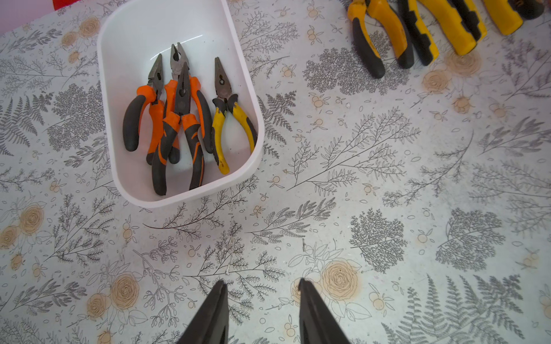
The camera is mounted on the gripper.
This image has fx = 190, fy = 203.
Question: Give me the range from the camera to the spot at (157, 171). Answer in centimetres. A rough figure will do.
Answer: About 22 centimetres.

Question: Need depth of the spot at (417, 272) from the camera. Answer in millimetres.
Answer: It's about 196 millimetres away.

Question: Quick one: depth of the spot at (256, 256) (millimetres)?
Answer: I'd say 220 millimetres.

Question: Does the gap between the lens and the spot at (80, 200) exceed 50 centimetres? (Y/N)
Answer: N.

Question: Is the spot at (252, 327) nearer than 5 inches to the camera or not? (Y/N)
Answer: N.

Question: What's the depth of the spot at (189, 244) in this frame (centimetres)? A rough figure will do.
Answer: That's 23 centimetres.

